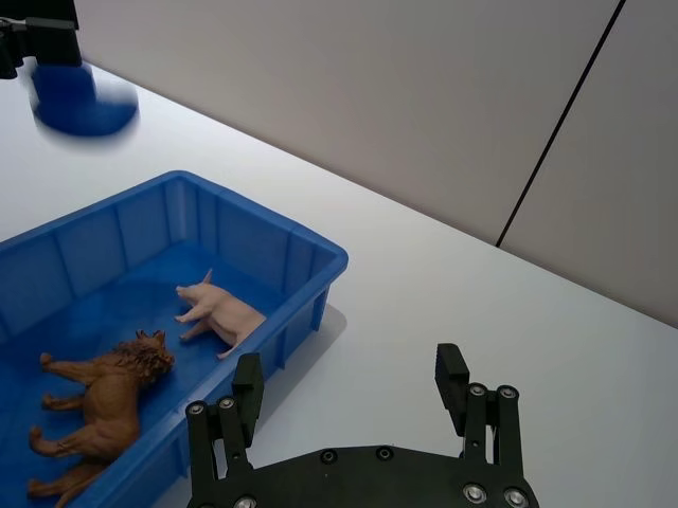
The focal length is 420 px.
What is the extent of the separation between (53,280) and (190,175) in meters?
0.13

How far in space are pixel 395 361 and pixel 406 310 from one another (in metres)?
0.06

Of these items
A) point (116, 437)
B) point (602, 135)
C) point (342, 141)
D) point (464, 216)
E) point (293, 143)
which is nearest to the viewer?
point (116, 437)

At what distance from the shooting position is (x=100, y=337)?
294 millimetres

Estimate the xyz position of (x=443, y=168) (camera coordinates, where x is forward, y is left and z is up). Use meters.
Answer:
(0.485, -0.123, 0.100)

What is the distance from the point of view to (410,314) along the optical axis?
0.37m

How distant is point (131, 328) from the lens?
12.01 inches

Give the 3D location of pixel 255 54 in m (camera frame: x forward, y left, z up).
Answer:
(0.545, 0.107, 0.263)

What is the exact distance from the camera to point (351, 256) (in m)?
0.42

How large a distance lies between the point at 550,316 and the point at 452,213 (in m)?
0.17

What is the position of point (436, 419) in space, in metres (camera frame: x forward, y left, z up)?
(0.294, -0.071, -0.117)

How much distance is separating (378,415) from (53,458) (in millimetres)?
196

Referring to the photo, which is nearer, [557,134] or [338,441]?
[338,441]

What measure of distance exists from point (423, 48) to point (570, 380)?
349mm

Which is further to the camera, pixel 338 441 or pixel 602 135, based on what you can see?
pixel 602 135

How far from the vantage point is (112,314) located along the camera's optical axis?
31.1 centimetres

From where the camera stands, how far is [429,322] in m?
0.37

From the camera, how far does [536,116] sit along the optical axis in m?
0.41

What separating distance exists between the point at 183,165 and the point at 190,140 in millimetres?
66

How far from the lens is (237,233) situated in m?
0.35

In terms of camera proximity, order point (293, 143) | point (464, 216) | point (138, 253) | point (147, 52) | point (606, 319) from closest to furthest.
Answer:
point (138, 253)
point (606, 319)
point (464, 216)
point (293, 143)
point (147, 52)

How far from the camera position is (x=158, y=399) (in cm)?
26.9

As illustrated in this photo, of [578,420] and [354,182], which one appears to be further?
[354,182]
